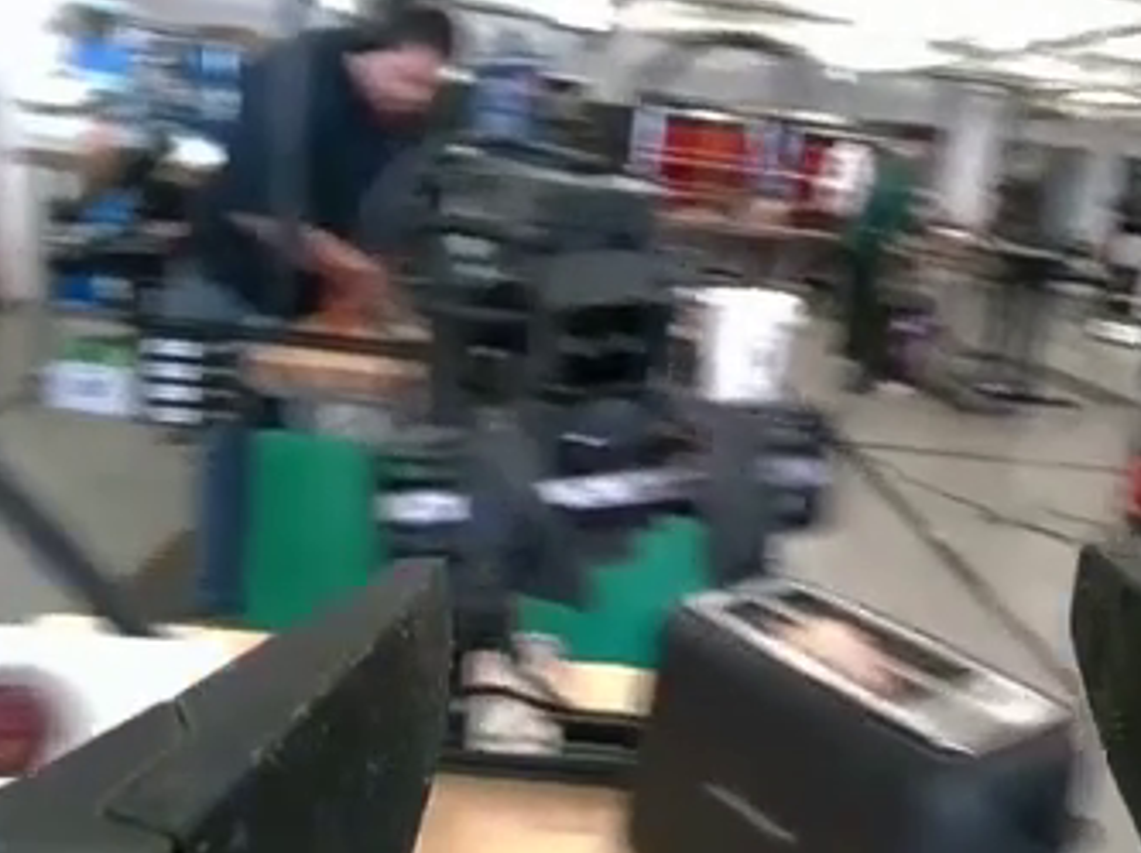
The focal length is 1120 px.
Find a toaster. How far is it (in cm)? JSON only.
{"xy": [837, 755], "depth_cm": 55.0}
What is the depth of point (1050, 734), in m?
0.553
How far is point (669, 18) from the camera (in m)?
5.537
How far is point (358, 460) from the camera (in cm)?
199.6
